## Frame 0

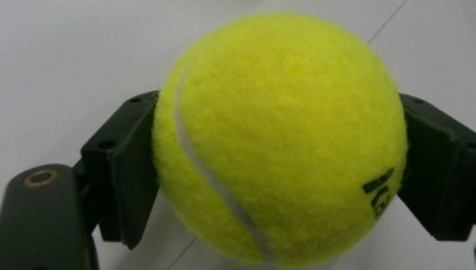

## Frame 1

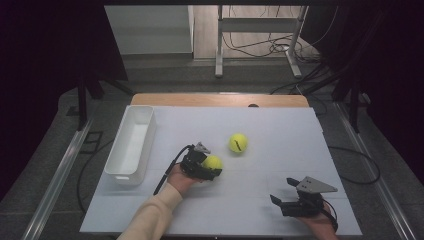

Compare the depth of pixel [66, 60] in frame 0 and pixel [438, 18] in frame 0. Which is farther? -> Pixel [438, 18] in frame 0
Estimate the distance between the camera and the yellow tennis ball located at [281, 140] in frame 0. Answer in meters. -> 0.058 metres
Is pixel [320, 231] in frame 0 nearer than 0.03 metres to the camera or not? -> No
